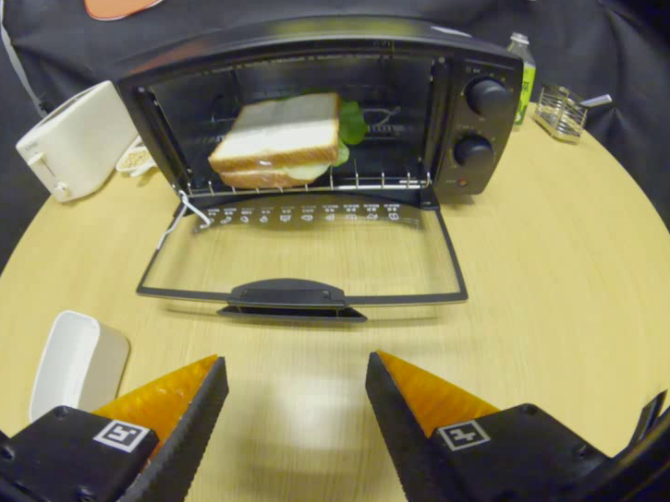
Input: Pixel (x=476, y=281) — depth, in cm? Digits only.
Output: 25.4
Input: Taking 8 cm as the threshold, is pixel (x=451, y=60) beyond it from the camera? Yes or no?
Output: Yes.
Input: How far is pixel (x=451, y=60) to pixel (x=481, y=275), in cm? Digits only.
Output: 21.5
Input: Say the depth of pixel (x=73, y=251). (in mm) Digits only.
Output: 287
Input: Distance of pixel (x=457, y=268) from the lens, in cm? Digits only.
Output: 21.2
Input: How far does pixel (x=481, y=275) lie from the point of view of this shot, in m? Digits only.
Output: 0.258
